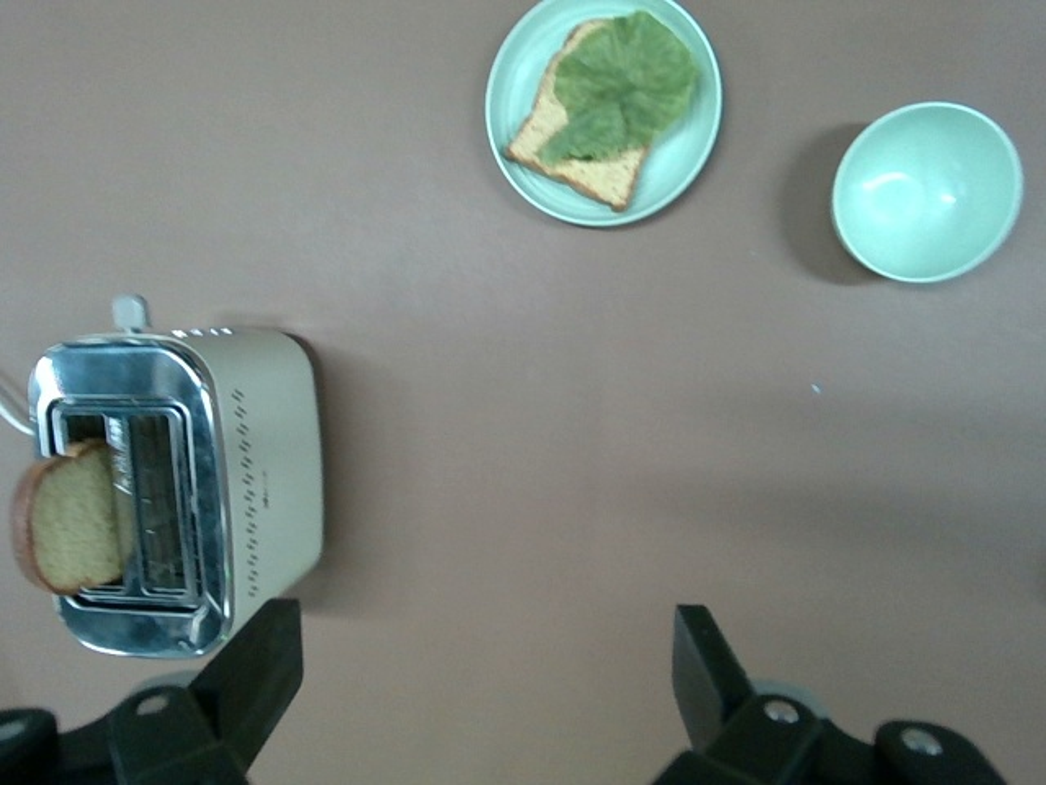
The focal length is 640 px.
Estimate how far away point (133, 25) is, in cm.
60.2
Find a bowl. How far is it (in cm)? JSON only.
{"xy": [927, 188], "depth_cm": 52.2}
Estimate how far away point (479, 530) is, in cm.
62.5
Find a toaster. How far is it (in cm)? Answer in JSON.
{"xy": [205, 416], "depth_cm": 46.1}
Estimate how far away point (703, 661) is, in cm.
12.4
